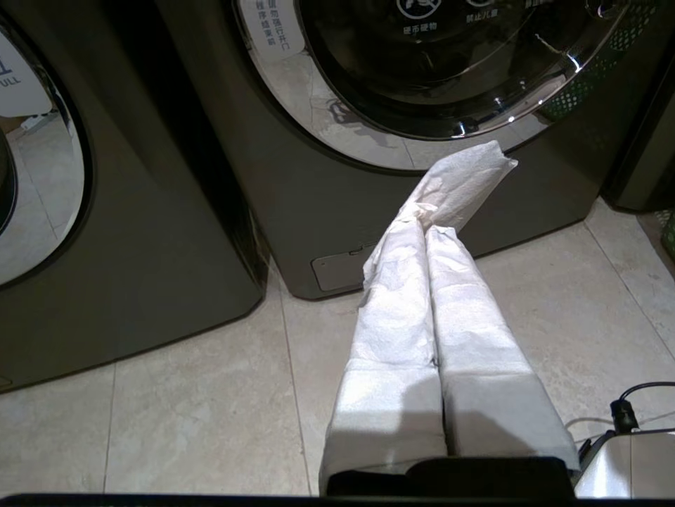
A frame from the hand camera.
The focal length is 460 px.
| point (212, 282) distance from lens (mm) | 848 |
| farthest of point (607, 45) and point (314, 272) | point (314, 272) |
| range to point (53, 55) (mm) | 476 |
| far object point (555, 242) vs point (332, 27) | point (555, 242) |
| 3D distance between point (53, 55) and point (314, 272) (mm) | 521 |
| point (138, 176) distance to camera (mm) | 621 |
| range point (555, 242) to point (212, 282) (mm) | 710 |
